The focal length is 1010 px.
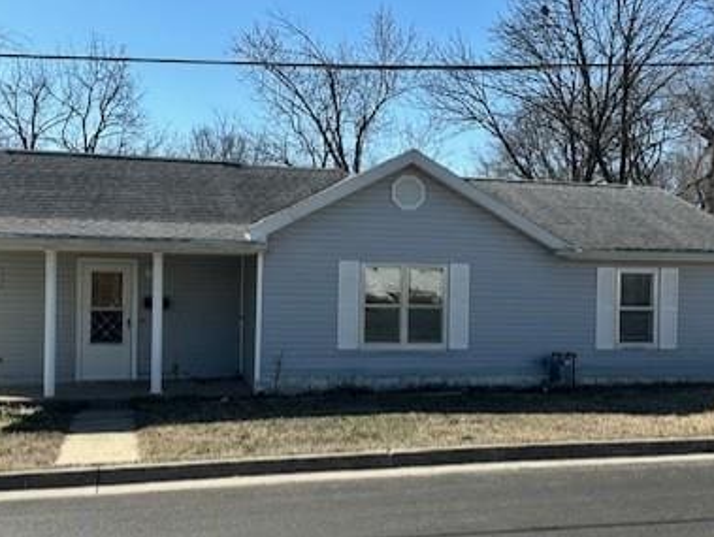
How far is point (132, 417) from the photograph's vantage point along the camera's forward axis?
1290 cm

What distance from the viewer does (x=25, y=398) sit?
14.5 metres

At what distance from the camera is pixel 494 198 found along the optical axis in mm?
16433

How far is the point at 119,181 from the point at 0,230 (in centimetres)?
352

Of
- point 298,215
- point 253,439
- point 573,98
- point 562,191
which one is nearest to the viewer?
point 253,439

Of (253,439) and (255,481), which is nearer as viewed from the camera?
(255,481)

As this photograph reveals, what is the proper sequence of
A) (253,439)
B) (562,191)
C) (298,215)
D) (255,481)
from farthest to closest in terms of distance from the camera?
(562,191), (298,215), (253,439), (255,481)

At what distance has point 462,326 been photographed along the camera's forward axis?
54.3 ft

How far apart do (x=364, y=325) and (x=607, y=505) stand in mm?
8343

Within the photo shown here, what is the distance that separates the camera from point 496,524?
24.5ft

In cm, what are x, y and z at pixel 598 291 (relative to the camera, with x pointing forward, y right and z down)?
(1733, 416, 39)

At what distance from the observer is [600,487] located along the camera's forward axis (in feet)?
29.5

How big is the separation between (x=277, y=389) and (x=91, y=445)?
4949 millimetres

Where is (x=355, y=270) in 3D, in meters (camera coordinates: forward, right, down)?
(16.01, -0.03, 0.03)

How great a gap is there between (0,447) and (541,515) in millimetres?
5974

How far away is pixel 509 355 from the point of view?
1690 centimetres

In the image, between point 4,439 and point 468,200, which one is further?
point 468,200

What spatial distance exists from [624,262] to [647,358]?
1.75 meters

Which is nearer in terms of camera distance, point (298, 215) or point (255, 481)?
point (255, 481)

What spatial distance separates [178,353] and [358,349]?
126 inches

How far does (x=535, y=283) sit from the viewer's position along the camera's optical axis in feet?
55.7

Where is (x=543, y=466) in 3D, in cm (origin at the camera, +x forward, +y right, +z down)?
(1020, 190, 202)

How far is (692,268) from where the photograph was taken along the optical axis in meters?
17.8
